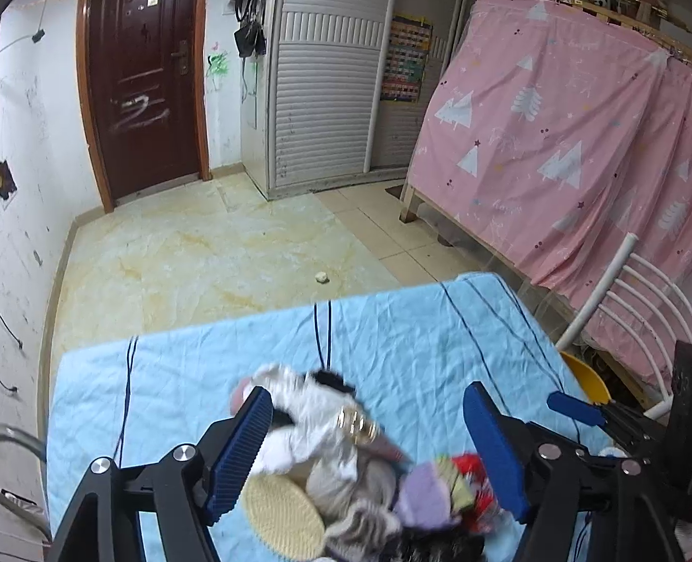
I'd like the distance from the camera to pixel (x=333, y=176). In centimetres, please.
The camera is 213.6 cm from pixel (x=333, y=176).
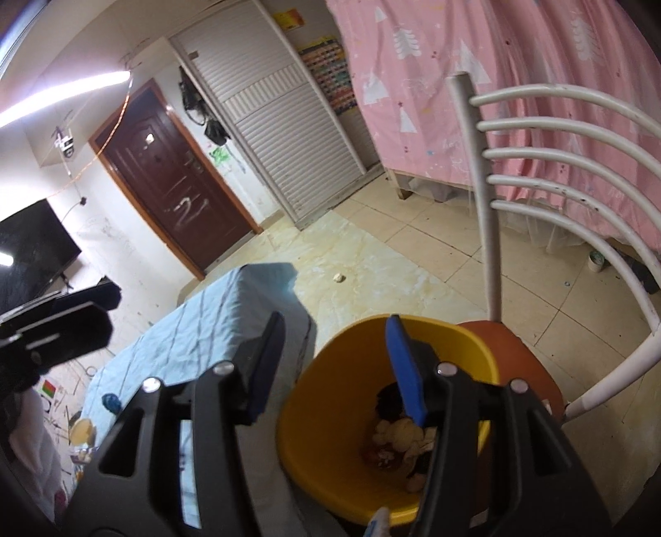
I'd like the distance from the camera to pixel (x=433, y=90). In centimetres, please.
The camera is 88.1 cm from pixel (x=433, y=90).
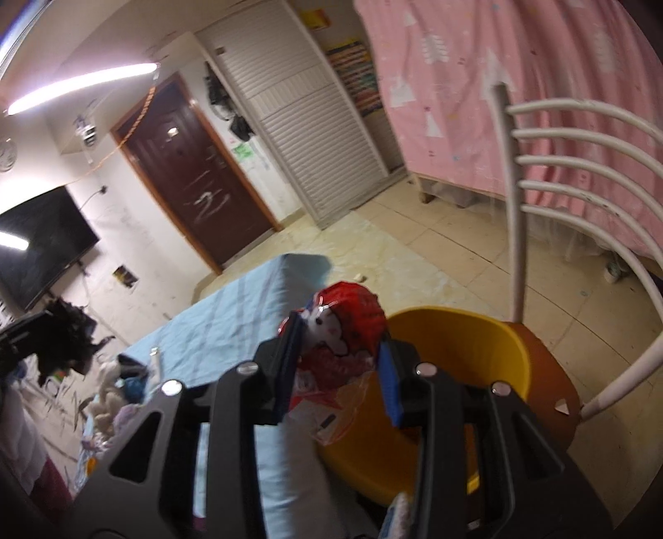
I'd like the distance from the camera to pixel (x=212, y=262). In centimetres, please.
The camera is 253.0 cm from pixel (x=212, y=262).
